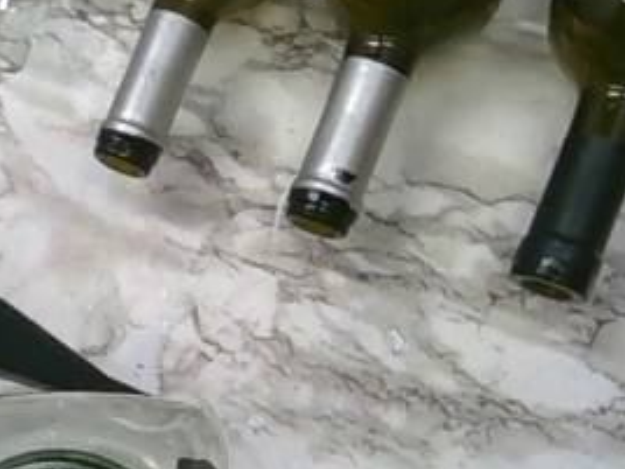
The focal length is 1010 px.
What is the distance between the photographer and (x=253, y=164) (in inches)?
18.89

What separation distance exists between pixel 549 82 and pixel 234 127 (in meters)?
0.14

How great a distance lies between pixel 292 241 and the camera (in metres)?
0.46

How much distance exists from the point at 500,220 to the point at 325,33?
0.400 ft

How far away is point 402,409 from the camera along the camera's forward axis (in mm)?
430

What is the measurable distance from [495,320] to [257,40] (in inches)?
6.89

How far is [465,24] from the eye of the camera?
0.43 metres

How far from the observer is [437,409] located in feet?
1.40

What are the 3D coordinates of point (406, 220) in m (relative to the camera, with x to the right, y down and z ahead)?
(0.038, -0.005, 0.456)

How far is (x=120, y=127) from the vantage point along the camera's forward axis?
43.1 centimetres

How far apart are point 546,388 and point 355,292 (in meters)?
0.09

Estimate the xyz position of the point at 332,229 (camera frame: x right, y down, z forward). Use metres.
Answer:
(0.006, -0.001, 0.412)

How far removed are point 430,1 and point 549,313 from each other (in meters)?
0.13

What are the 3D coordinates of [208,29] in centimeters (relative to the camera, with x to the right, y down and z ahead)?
(-4.7, -9.0, 45.8)

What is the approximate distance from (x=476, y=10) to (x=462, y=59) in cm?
5.0

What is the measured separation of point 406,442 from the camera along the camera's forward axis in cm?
42.5

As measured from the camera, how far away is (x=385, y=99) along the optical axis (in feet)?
1.38

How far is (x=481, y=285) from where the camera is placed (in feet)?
1.45
